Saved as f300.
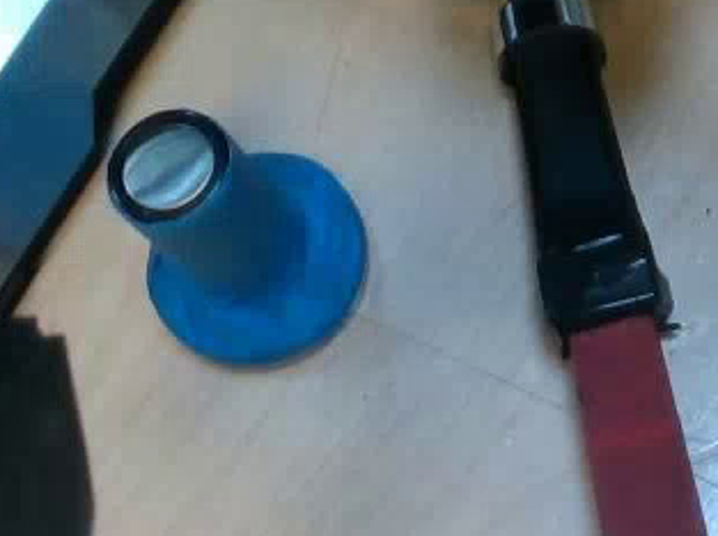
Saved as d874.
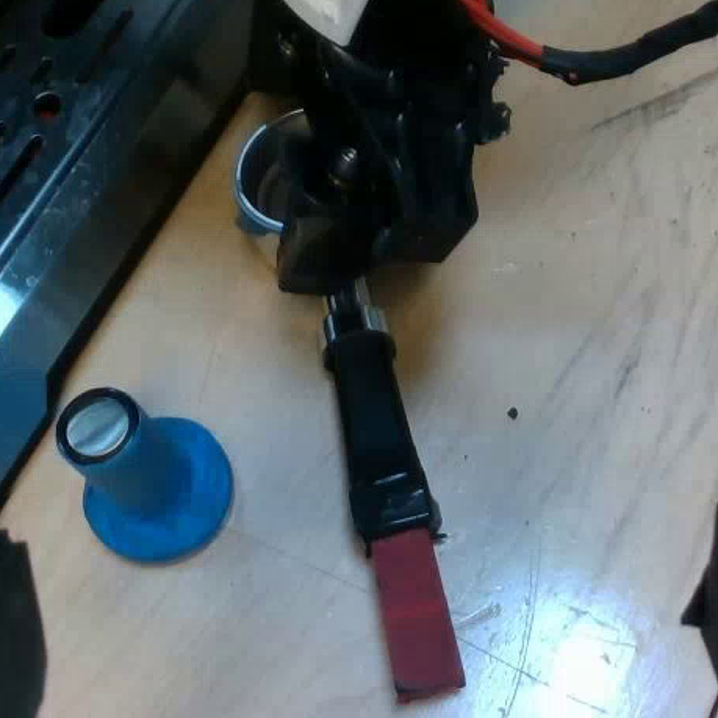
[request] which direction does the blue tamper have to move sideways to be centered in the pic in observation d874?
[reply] Right
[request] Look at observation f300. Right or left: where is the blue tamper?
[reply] Left
